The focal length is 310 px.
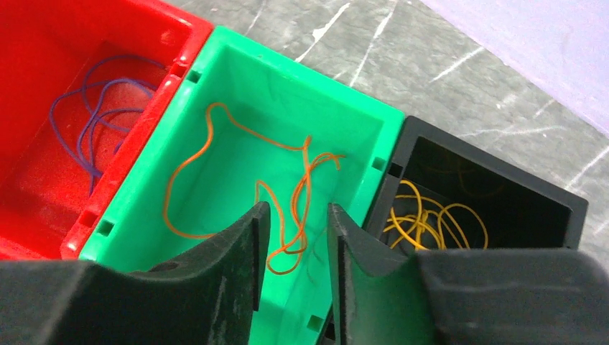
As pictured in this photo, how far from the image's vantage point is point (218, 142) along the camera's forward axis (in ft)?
0.791

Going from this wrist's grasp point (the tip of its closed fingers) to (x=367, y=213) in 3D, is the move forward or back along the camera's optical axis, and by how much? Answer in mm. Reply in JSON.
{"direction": "forward", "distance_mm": 22}

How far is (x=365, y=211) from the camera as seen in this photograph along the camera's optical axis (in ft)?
0.548

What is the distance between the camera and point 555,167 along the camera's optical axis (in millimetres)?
274

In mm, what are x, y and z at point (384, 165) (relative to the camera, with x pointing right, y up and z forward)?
(41, 3, 173)

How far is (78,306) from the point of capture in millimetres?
32

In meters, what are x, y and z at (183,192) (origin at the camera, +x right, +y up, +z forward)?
(-0.088, -0.015, 0.217)

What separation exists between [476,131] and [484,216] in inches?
3.08

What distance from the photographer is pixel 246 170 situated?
9.48 inches

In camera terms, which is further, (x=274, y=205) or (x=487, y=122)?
(x=487, y=122)

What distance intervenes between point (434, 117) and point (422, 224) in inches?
3.95

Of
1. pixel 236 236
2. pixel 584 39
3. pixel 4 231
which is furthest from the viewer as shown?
pixel 584 39

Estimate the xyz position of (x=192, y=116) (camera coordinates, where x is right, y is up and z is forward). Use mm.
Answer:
(-66, 31, 175)

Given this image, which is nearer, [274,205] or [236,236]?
[236,236]

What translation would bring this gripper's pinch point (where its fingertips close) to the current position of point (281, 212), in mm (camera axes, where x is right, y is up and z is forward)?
(-16, -13, 87)

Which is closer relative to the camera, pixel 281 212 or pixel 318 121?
pixel 318 121

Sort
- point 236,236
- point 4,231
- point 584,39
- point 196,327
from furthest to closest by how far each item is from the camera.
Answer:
point 584,39
point 4,231
point 236,236
point 196,327

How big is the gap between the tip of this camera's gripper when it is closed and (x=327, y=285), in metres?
0.042

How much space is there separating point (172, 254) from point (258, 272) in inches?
5.26

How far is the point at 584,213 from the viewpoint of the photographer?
0.180 m

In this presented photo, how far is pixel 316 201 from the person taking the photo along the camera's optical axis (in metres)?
0.242

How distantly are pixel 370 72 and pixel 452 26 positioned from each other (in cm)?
9.6

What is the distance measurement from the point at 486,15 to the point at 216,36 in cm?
23.4

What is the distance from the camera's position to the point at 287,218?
0.238 m

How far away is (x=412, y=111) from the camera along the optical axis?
0.268 metres

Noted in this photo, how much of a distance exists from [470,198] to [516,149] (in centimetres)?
8.9

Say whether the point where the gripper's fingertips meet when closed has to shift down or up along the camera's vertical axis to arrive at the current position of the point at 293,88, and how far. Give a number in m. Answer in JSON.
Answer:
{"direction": "up", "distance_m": 0.068}
